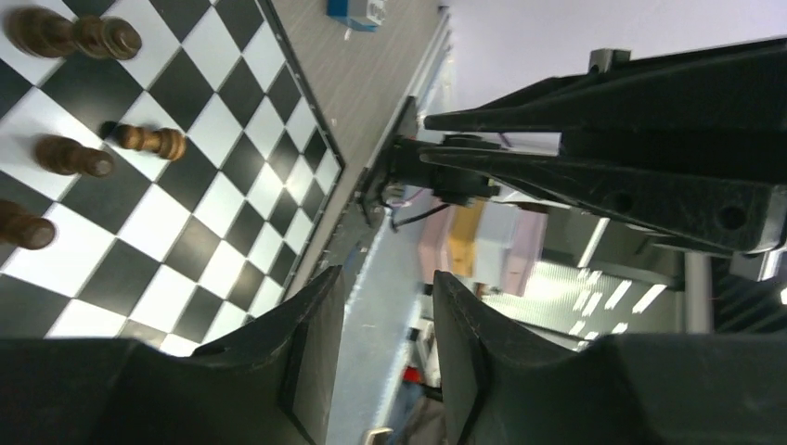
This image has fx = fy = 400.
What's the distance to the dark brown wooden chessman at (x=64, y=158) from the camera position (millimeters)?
150 mm
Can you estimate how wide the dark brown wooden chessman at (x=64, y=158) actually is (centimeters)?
1.3 cm
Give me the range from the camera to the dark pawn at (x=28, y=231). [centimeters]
13.3 cm
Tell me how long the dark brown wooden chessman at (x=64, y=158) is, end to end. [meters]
0.031 m
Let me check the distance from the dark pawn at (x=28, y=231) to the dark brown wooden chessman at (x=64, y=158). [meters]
0.032 m
